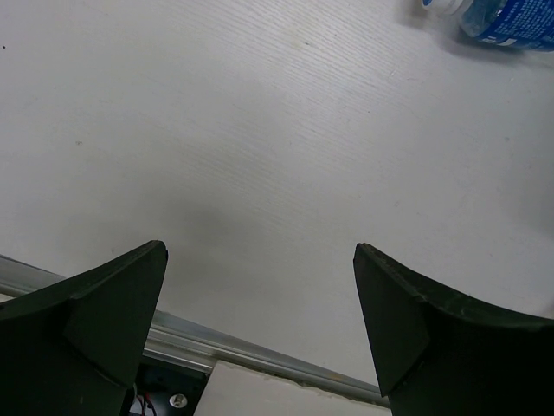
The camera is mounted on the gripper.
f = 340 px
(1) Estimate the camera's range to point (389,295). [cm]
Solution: 10.6 cm
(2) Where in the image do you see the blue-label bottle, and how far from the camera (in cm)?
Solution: (506,17), 24.8 cm
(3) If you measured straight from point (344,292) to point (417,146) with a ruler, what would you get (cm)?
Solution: 16.4 cm
